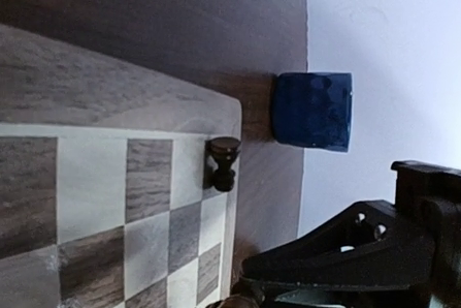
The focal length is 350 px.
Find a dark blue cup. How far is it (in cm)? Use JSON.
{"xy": [311, 103], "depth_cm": 34.7}
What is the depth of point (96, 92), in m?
0.100
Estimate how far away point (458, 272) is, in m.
0.112
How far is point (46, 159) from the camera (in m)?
0.084
